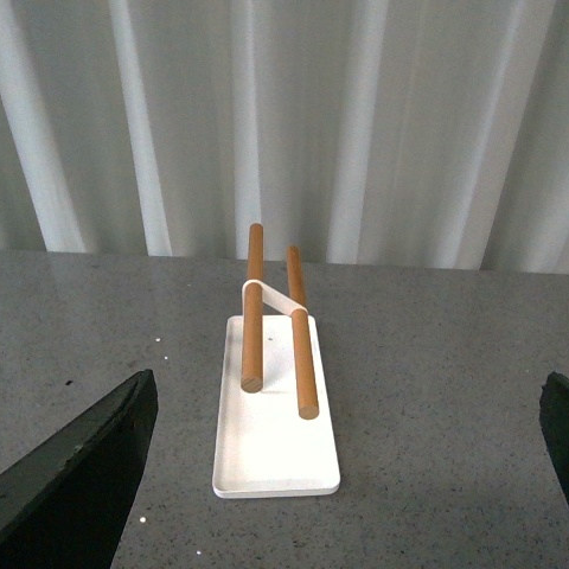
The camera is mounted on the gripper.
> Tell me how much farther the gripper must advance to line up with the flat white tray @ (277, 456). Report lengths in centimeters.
20.8 centimeters.
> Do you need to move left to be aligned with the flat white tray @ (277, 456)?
Yes.
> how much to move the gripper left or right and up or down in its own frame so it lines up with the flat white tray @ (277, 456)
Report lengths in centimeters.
2.8 centimeters left / 26.3 centimeters down.
